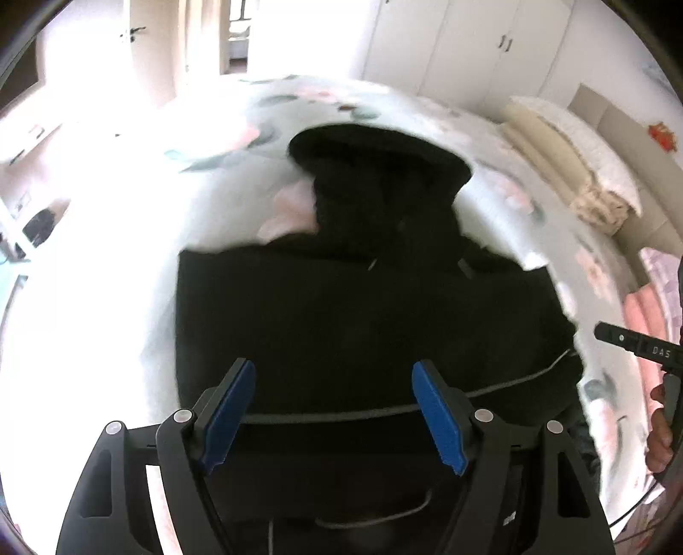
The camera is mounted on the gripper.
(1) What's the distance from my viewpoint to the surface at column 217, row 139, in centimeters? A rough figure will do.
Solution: 38
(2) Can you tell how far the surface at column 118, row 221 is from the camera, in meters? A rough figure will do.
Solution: 0.25
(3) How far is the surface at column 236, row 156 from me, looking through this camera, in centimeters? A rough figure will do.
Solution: 36
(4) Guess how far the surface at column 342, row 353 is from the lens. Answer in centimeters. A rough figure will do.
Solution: 21
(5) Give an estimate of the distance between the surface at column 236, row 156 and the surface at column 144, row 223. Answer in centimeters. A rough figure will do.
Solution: 18
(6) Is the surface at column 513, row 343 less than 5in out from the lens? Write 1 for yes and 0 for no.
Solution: 0
